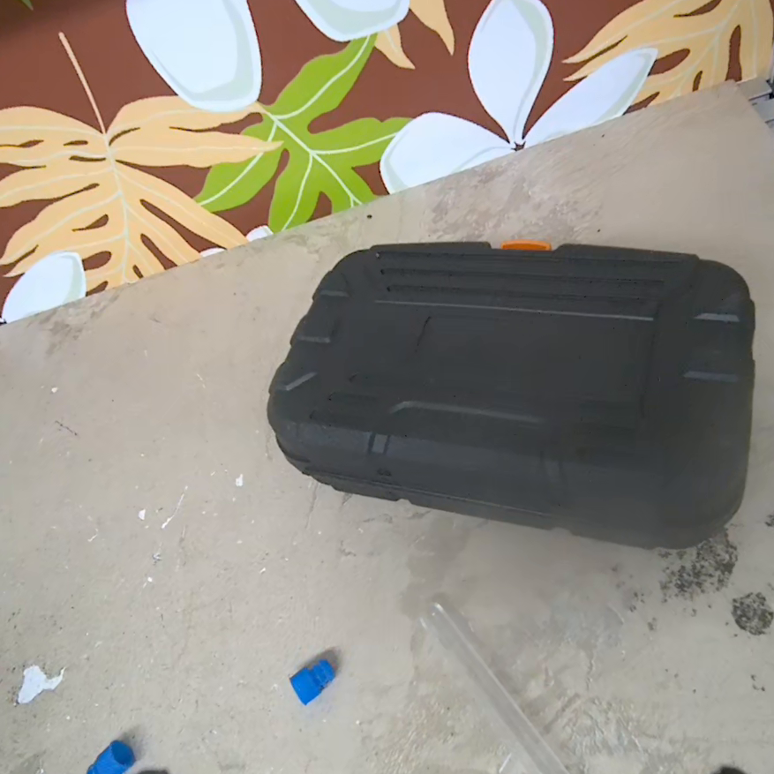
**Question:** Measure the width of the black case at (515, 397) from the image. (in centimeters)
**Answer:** about 14.2 centimeters

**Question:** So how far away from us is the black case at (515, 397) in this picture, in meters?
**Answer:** about 0.288 meters

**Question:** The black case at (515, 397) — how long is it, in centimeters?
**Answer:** about 24.0 centimeters

